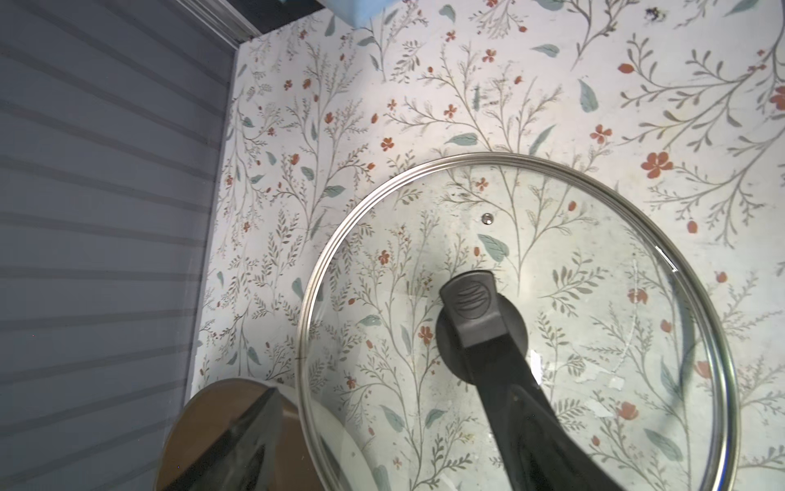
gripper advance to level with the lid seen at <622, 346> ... 9.4cm.
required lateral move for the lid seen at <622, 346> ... Right.
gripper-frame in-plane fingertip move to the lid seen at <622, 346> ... 17.8cm right; 7.4cm down.
